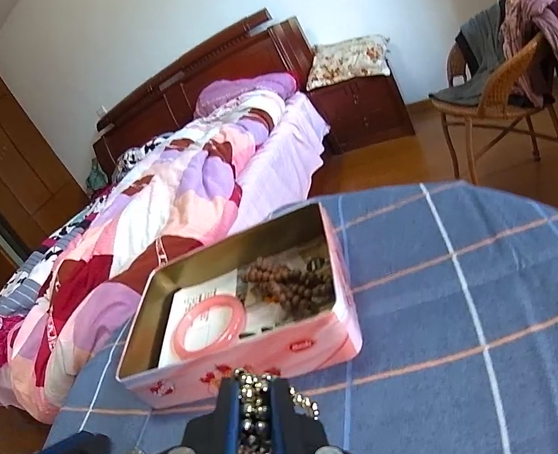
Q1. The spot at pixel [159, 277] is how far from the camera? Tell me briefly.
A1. The camera is separated from the spot at pixel [159, 277] by 369 mm.

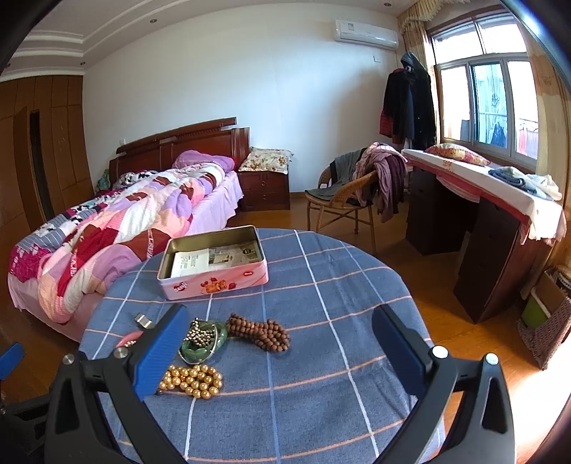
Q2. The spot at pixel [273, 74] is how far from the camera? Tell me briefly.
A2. The camera is separated from the spot at pixel [273, 74] by 1976 mm.

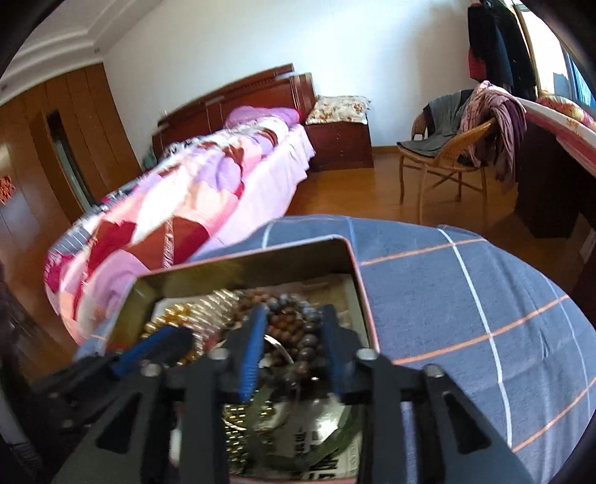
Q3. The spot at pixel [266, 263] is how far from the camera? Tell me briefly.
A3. The camera is separated from the spot at pixel [266, 263] by 179 mm.

